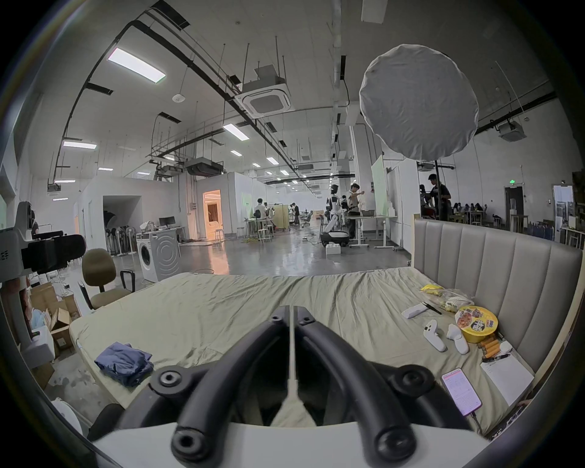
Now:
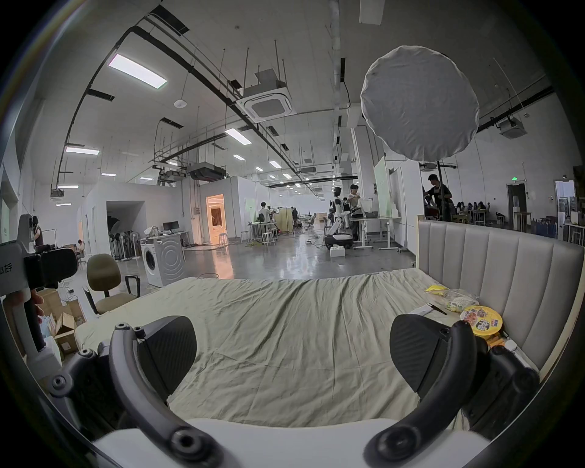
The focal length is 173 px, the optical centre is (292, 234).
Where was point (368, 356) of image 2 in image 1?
[361, 353]
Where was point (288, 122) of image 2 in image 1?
[286, 118]
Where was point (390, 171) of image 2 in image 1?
[388, 170]
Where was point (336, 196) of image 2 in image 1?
[333, 194]
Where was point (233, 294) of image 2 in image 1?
[227, 289]
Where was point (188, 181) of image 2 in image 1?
[184, 176]
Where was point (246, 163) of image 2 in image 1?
[243, 159]
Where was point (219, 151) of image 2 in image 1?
[216, 146]
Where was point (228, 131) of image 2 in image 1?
[226, 126]
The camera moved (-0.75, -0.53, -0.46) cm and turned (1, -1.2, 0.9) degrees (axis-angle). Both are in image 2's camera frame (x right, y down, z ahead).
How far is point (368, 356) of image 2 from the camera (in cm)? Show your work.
Same point in image 1: (361, 353)
Lens distortion: too large to triangulate
Depth ~ 42.4 cm
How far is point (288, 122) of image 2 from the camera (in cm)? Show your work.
Same point in image 1: (286, 118)
Lens distortion: too large to triangulate
Depth ~ 618.3 cm
